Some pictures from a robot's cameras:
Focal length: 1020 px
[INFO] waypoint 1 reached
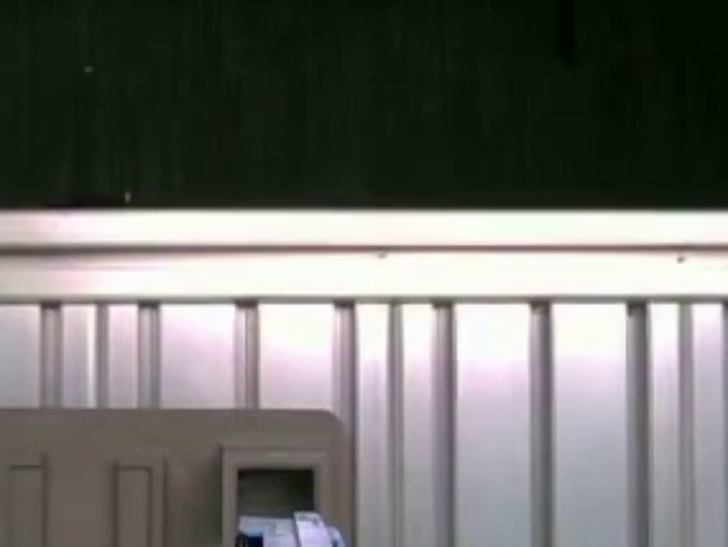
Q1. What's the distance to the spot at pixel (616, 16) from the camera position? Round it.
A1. 4 feet

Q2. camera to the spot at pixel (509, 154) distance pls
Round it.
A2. 4 feet

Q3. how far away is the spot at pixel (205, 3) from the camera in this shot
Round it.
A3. 4 feet

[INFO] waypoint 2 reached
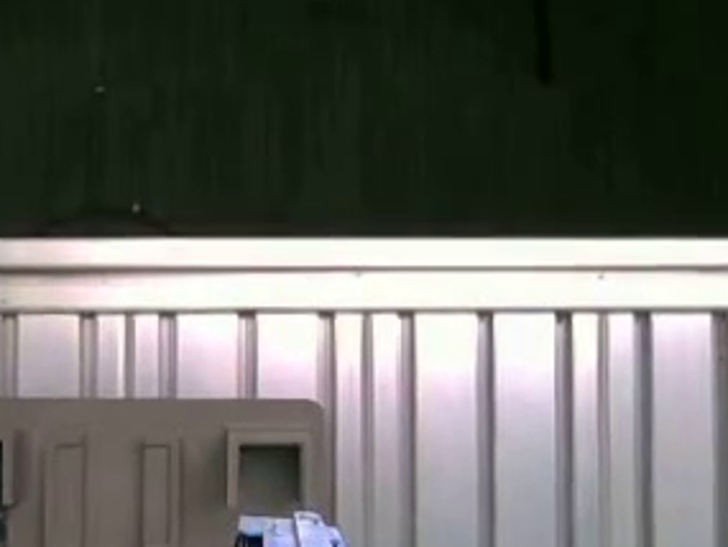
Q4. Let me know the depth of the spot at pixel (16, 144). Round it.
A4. 4 feet

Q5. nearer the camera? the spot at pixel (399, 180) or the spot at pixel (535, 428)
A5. The spot at pixel (535, 428)

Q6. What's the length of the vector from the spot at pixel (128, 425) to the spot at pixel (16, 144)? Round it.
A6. 3 feet

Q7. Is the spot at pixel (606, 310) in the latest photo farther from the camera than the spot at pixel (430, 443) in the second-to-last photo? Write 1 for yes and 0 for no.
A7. 1

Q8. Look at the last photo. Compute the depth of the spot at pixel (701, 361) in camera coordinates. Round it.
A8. 2 feet

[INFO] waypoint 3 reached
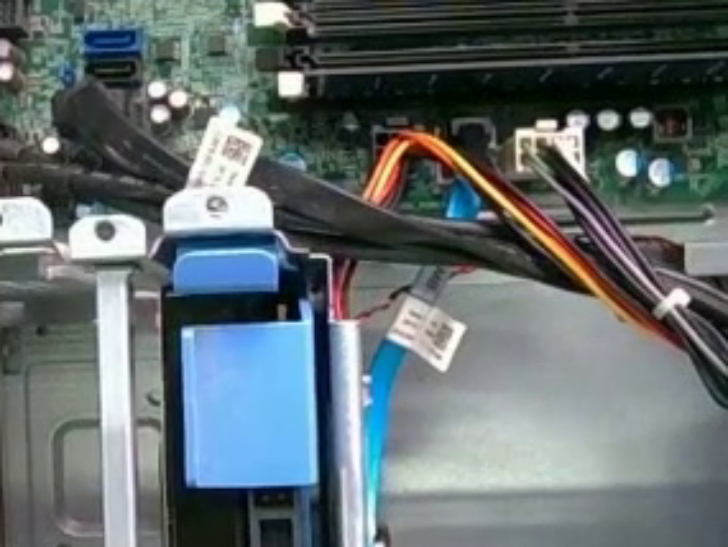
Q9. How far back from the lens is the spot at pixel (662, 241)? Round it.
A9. 1 foot

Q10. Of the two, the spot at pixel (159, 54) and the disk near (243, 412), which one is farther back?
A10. The spot at pixel (159, 54)

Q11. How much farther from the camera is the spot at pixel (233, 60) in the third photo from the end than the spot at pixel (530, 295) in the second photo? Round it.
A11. 2 feet

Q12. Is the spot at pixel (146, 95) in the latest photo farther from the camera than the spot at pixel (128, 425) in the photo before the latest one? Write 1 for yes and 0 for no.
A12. 0

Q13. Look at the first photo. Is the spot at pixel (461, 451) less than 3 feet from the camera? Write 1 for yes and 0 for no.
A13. 1

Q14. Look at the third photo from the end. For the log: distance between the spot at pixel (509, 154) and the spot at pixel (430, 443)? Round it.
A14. 3 feet

